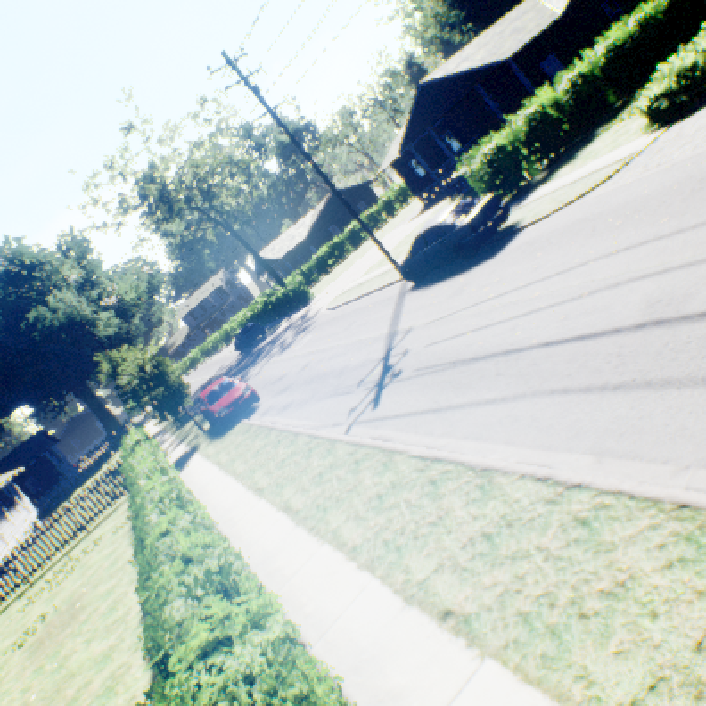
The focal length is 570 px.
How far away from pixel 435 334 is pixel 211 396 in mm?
12378

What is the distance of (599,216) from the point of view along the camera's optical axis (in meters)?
13.6

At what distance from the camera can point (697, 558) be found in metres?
4.80

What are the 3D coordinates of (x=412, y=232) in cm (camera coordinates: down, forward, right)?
(-782, 3688, 359)

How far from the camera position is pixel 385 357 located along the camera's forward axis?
52.1 feet

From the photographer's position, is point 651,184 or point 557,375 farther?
point 651,184

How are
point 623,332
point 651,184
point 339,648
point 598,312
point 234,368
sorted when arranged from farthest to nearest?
point 234,368 → point 651,184 → point 598,312 → point 623,332 → point 339,648

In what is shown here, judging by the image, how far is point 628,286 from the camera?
9.67 meters

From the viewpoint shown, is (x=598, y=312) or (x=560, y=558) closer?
(x=560, y=558)

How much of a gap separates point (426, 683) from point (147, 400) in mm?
22152

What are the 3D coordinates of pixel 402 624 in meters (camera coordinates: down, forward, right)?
(2.77, 6.28, 0.45)

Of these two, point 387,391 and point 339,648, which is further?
point 387,391

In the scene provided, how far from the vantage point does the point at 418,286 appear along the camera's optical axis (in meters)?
21.2

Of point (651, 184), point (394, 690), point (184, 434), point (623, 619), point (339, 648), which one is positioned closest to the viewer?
point (623, 619)

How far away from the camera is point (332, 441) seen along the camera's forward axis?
41.5 feet

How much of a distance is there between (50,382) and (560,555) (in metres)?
66.2

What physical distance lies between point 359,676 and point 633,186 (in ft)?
39.9

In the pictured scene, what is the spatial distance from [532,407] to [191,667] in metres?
5.53

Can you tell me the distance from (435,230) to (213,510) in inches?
441

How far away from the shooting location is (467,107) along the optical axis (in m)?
38.5

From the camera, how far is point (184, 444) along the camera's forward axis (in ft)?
88.2

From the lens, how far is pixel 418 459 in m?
9.21

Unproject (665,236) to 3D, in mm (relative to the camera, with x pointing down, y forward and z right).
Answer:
(-2016, 10306, 5129)
